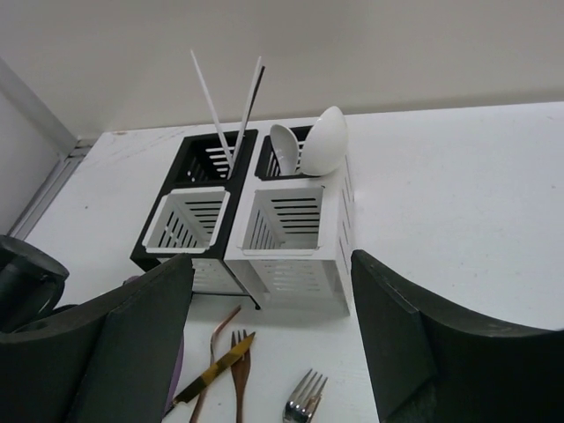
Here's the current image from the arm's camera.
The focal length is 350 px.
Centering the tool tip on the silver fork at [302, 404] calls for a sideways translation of 25 mm right.
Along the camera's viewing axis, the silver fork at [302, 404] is 352 mm out.
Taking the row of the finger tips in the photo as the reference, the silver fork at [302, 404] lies below it.
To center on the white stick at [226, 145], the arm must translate left.
